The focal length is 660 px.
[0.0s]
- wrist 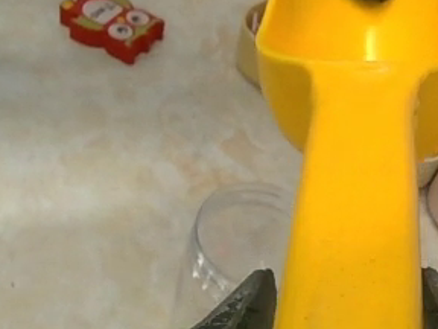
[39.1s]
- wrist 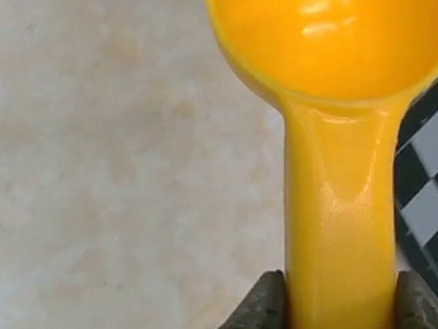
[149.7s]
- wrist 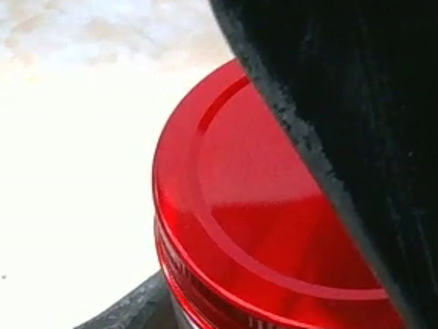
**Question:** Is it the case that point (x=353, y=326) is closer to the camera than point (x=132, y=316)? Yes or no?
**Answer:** Yes.

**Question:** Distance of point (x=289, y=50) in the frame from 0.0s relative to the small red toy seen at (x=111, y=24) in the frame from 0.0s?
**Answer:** 36.7 cm.

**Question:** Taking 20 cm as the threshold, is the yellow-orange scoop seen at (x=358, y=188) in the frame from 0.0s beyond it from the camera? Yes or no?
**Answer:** No.

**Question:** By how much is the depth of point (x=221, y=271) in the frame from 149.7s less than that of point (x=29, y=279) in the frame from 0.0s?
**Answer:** 31.9 cm.

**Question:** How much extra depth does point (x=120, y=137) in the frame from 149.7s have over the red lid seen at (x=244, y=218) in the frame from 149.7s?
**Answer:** 19.2 cm.

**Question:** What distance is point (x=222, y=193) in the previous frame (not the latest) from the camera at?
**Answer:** 40.9 cm.

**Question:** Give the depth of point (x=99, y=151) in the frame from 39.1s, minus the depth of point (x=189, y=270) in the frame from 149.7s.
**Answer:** 28.5 cm.

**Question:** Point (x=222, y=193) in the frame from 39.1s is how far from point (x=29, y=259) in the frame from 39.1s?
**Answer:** 11.2 cm.

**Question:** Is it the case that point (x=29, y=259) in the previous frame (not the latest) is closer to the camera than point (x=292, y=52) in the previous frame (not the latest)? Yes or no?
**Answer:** No.

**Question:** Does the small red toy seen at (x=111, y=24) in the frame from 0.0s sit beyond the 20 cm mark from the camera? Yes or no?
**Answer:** Yes.

